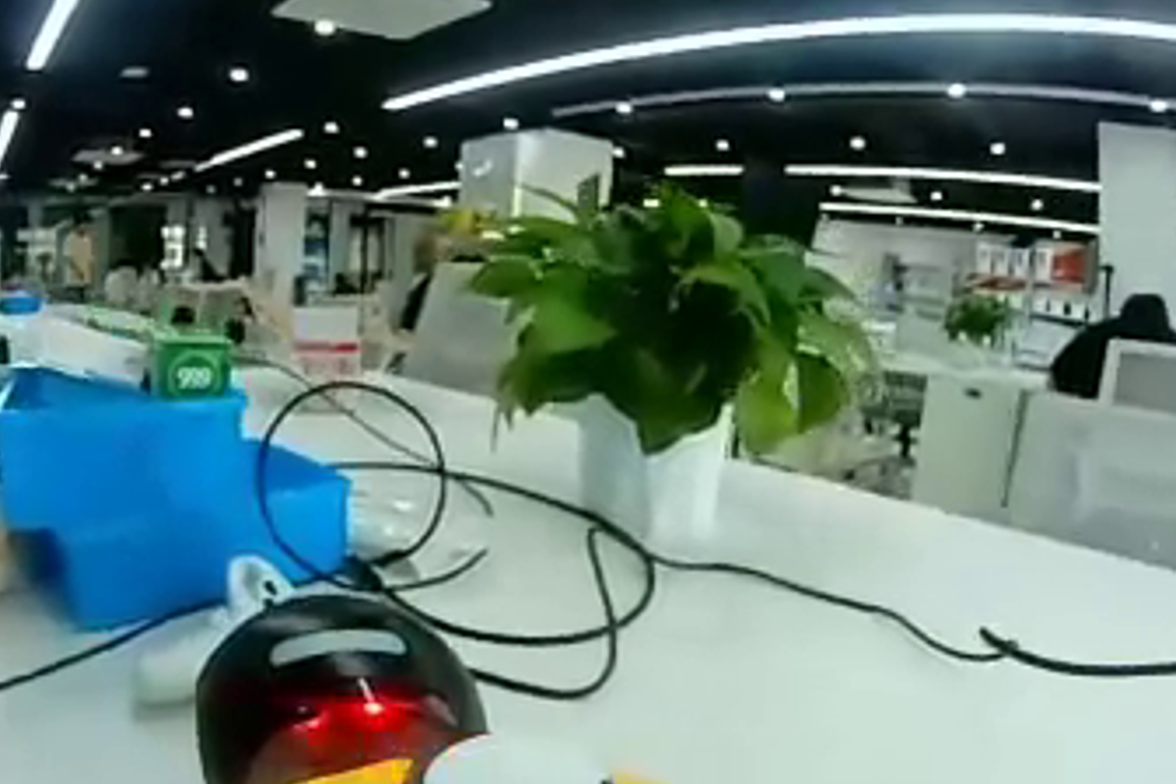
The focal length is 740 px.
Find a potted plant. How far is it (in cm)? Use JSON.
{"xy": [680, 327], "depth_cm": 57.8}
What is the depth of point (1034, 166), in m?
4.18
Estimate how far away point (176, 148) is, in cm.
518.6
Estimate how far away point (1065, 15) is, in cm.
248.6
